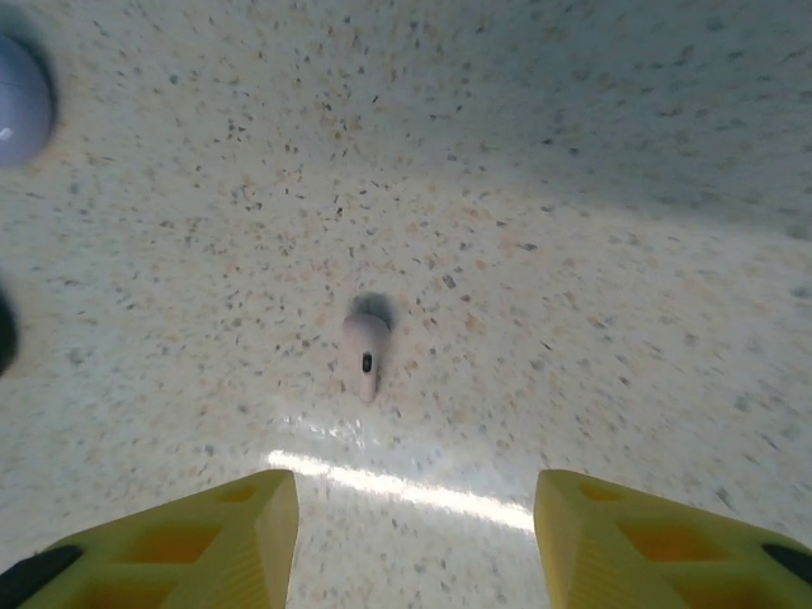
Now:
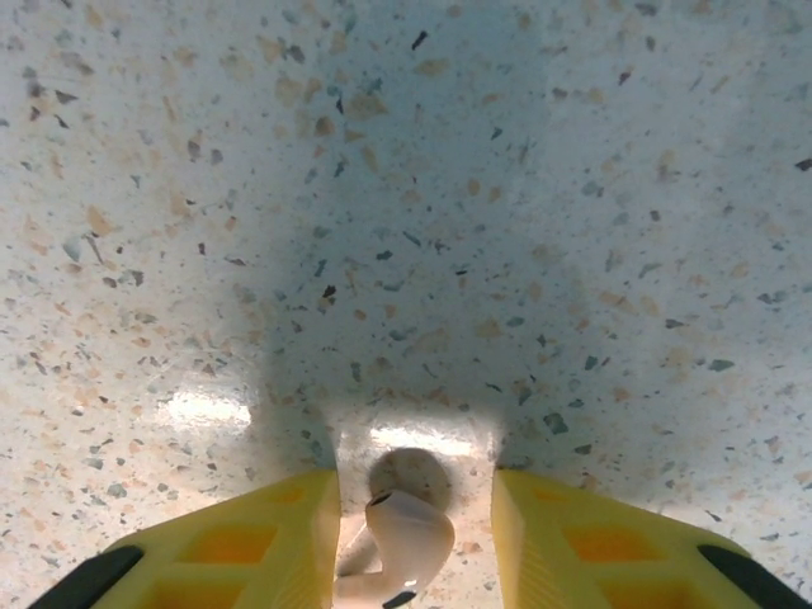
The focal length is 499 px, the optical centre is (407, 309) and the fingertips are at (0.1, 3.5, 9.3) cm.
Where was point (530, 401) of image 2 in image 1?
[435, 268]
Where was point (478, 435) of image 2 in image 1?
[410, 288]
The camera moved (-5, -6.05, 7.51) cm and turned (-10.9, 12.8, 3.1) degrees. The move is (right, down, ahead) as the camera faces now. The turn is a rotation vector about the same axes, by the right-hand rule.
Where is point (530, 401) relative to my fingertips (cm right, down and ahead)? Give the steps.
In image 1: (435, 268)
Lens distortion: small
With the camera's turn undone = (435, 268) rotated by (10.9, -12.8, -3.1) degrees = (316, 170)
Disparity in y = 170 - 401 = -231 px
Pixels from centre = 170 - 309 = -139 px
Depth = (focal length * move down - pixels from centre * move ahead) / disparity = (499 * (-6.05) - (-139) * 7.51) / (-231) = (-3018.95 - (-1043.89)) / (-231) = -1975.06 / (-231) = 8.6 cm
Right of the camera = (x - centre x) * depth / focal length = (530 - 407) * 8.6 / 499 = 2.1 cm
Down from the camera = (y - centre y) * depth / focal length = (401 - 309) * 8.6 / 499 = 1.6 cm
From the fingertips = (right, down, depth) - fingertips = (2.1, 1.6, 8.6) - (0.1, 3.5, 9.3) = (2.0, -1.9, -0.7) cm
Between the fingers? no
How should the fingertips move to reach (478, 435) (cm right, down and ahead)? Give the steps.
In image 1: (410, 288)
Lens distortion: small
With the camera's turn undone = (410, 288) rotated by (10.9, -12.8, -3.1) degrees = (291, 192)
Disparity in y = 192 - 435 = -243 px
Pixels from centre = 192 - 309 = -117 px
Depth = (focal length * move down - pixels from centre * move ahead) / disparity = (499 * (-6.05) - (-117) * 7.51) / (-243) = (-3018.95 - (-878.67)) / (-243) = -2140.28 / (-243) = 8.8 cm
Right of the camera = (x - centre x) * depth / focal length = (478 - 407) * 8.8 / 499 = 1.3 cm
Down from the camera = (y - centre y) * depth / focal length = (435 - 309) * 8.8 / 499 = 2.2 cm
From the fingertips = (right, down, depth) - fingertips = (1.3, 2.2, 8.8) - (0.1, 3.5, 9.3) = (1.2, -1.3, -0.5) cm
Between the fingers? maybe
